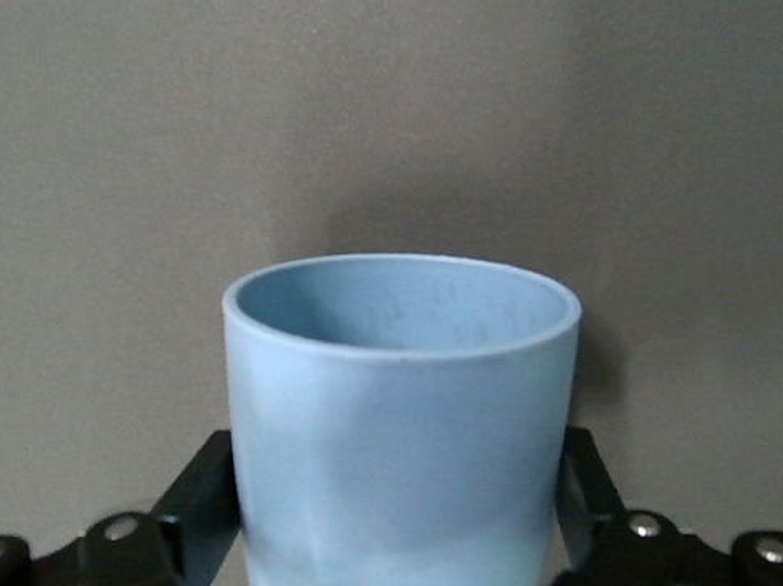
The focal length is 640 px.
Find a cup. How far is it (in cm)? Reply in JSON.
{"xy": [402, 381], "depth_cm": 10.6}
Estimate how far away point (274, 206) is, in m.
0.185
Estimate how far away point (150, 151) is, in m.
0.188
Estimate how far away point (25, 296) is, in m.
0.195
